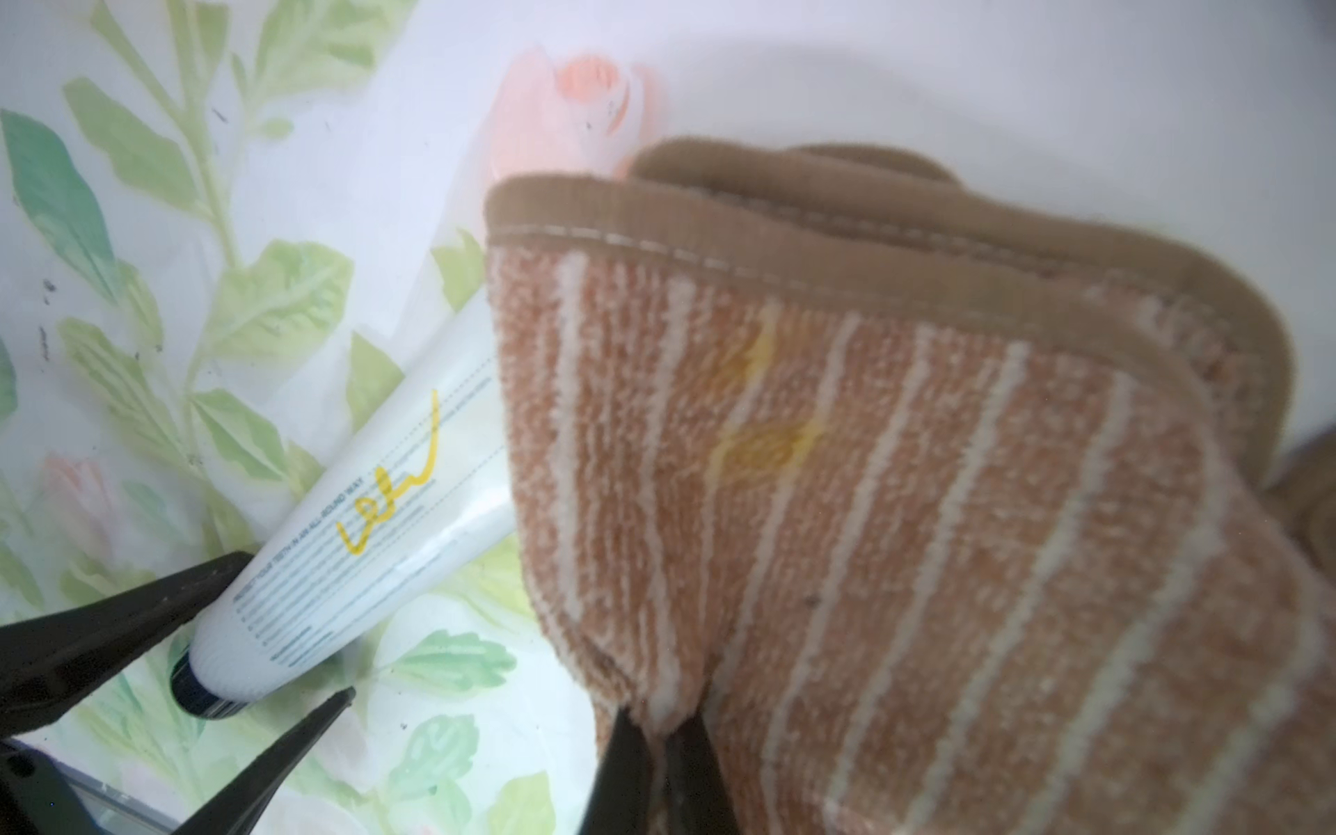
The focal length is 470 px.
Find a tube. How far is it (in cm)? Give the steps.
Pixel: (406, 509)
Opposite edges: (314, 485), (432, 586)
Size in the image = √((432 − 314)² + (586 − 485)²) = 155 px
Real size ≈ 4.1 cm
Depth = focal length × real size / size in the image = 470 × 4.1 / 155 = 12.4 cm
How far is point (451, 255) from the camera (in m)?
0.114
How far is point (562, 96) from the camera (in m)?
0.098
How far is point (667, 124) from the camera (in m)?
0.095
